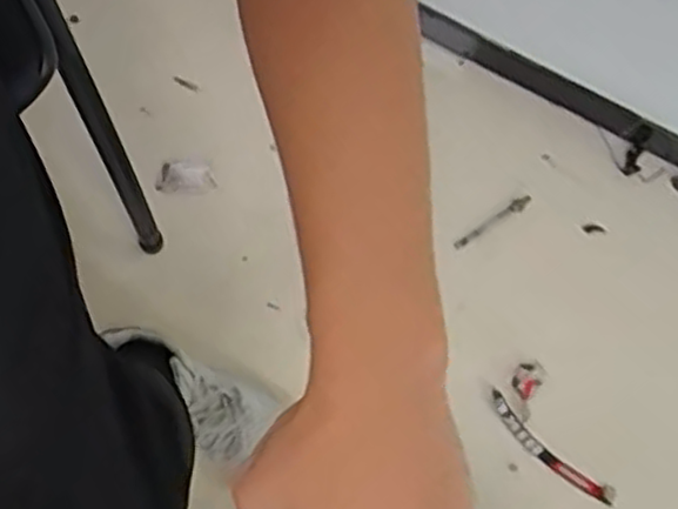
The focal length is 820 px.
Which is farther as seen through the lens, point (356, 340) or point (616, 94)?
point (616, 94)

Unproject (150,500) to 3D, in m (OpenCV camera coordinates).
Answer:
(-0.099, 0.130, 0.426)

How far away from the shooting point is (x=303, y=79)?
0.322 metres

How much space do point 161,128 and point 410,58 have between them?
0.715m

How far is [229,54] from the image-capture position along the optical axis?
1.025 meters

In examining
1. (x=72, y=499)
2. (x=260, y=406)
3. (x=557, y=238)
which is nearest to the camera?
(x=72, y=499)

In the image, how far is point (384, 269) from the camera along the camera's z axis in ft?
1.055

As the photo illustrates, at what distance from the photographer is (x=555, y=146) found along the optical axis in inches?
42.76

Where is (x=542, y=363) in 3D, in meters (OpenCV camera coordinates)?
(0.222, 0.123, 1.008)

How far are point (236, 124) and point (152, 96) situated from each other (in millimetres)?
113

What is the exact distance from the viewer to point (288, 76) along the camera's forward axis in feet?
1.069

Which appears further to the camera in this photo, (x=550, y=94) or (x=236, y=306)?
(x=550, y=94)

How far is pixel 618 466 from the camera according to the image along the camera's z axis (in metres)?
0.998

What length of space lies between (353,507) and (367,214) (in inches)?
4.47

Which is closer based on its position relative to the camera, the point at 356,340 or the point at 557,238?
the point at 356,340

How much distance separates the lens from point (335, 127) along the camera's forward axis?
12.69 inches

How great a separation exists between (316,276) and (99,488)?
0.562 feet

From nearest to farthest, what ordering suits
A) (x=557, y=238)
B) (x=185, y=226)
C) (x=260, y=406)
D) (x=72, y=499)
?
(x=72, y=499) → (x=260, y=406) → (x=185, y=226) → (x=557, y=238)

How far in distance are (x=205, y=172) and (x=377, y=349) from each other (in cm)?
70.7

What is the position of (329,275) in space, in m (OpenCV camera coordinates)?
(-0.005, 0.008, 0.329)

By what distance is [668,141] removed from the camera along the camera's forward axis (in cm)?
110.7

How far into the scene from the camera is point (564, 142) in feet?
3.589

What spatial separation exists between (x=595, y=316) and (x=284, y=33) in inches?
32.26
